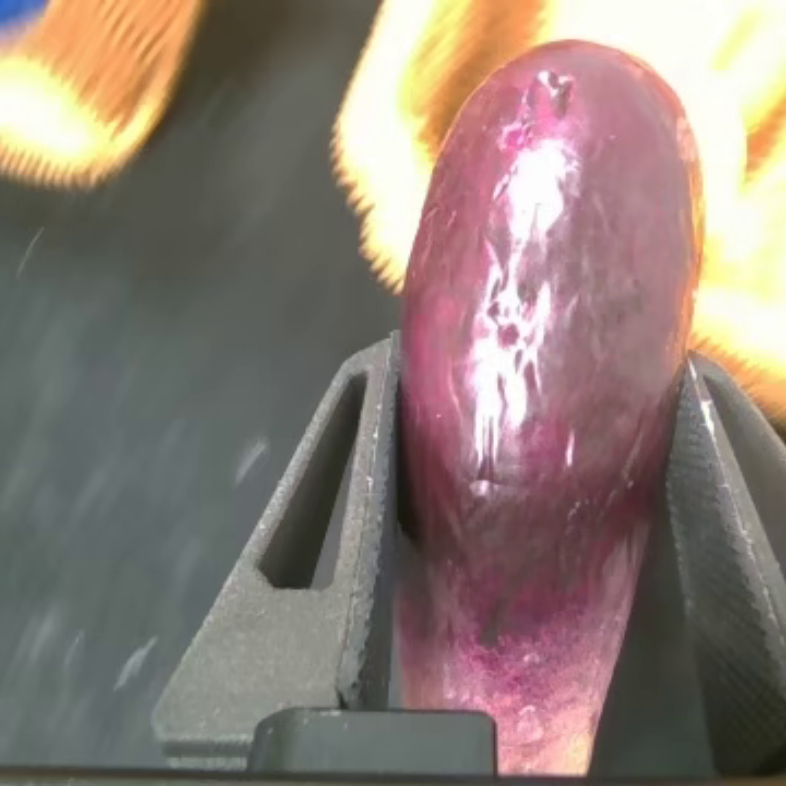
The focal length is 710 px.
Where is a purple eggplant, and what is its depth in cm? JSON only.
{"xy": [544, 284], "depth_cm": 9.4}
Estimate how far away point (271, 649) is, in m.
0.073
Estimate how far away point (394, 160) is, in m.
0.171
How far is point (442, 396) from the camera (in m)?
0.101
